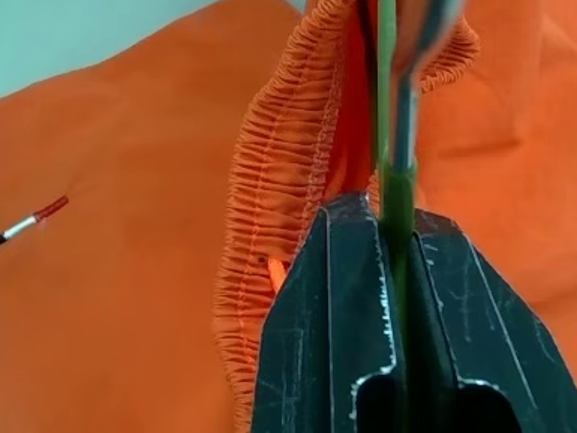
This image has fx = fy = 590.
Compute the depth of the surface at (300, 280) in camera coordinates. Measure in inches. ~2.8 inches
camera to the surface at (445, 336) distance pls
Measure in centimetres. ~6.2 centimetres
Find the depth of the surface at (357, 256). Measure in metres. ~0.072 metres
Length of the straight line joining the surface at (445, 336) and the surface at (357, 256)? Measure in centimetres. ~1.5 centimetres
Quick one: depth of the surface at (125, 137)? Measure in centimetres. ~25.1 centimetres
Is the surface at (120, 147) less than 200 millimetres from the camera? no
